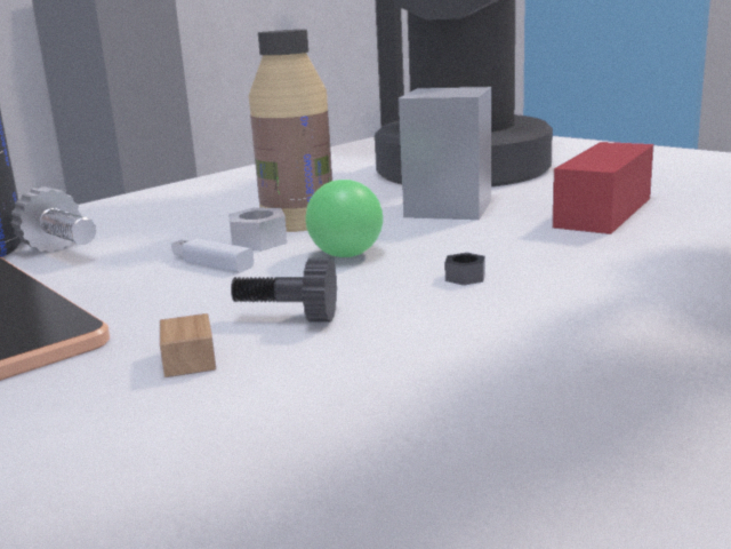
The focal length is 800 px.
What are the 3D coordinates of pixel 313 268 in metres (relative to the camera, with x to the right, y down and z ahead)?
(-0.023, -0.003, 0.347)

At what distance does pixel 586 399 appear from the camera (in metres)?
0.280

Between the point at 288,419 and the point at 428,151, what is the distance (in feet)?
0.855

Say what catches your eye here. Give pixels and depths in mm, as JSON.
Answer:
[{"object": "block", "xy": [446, 152], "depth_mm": 494}, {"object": "bolt", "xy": [295, 289], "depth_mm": 353}, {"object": "plug", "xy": [215, 254], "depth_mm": 433}]

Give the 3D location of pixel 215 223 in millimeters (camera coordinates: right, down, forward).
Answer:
(-99, -34, 528)

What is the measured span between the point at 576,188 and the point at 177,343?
25.8 centimetres

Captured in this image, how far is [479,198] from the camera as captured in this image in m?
0.497

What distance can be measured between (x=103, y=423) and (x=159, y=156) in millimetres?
2689

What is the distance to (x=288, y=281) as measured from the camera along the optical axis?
0.355 m

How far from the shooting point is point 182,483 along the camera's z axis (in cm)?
24.5

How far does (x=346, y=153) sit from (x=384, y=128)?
0.100 m

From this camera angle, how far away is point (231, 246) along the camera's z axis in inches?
17.21

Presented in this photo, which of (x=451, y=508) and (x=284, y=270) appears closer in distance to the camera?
(x=451, y=508)

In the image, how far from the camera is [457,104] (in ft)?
1.580

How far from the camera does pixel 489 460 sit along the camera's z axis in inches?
9.76

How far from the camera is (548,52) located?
2.398 m

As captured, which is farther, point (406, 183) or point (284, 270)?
point (406, 183)

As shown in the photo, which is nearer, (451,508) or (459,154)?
(451,508)
